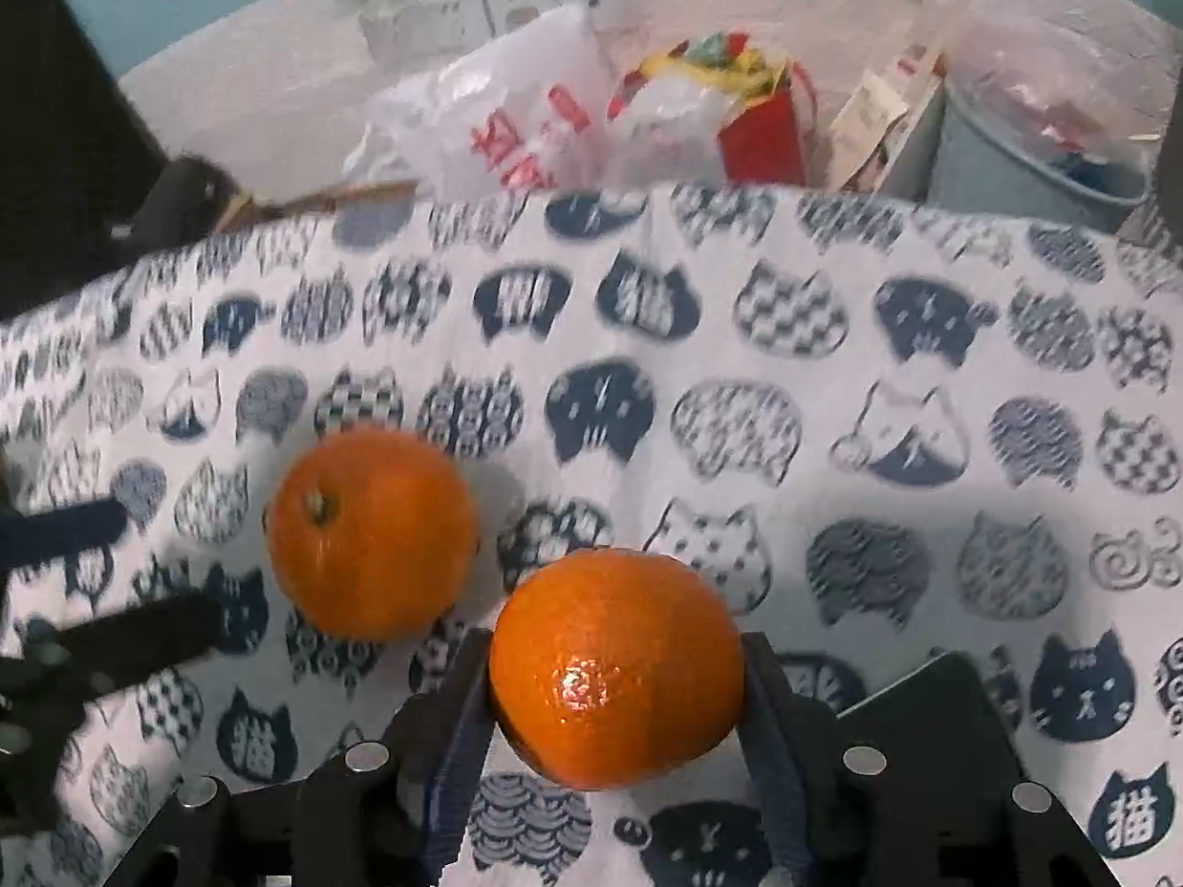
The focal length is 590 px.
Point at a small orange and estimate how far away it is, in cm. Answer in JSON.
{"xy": [613, 657], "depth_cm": 9.2}
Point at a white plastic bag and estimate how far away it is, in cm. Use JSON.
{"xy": [518, 113], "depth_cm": 52.3}
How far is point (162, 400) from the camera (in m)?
0.227
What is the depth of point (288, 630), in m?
0.189
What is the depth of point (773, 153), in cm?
46.8
